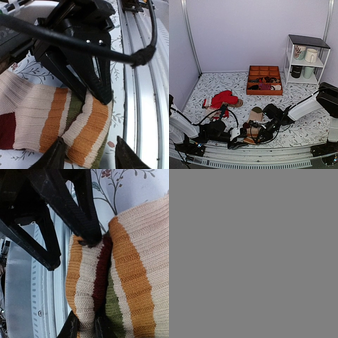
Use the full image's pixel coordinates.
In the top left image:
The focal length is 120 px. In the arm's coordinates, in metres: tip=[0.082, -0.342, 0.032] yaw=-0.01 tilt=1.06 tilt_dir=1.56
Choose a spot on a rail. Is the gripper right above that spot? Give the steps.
Rail: at (153, 105)
Spot straight below the gripper: (89, 143)
Gap right in the image ≈ 0.084 m
Gap up in the image ≈ 0.045 m
Image right, in the arm's axes = (cos(yaw), sin(yaw)) = (cos(-0.01), sin(-0.01)) = (1.000, -0.010)
Image up, in the arm's axes = (-sin(yaw), cos(yaw)) = (0.010, 1.000)
Move = gap right · image right + gap up · image up = 0.084 · (1.000, -0.010) + 0.045 · (0.010, 1.000) = (0.084, 0.044) m
New position = tip + move = (0.082, -0.342) + (0.084, 0.044) = (0.166, -0.298) m
Length of the move = √(0.084² + 0.044²) = 0.095 m
Lined up (within 0.02 m)? 0.095 ≥ 0.02, so no
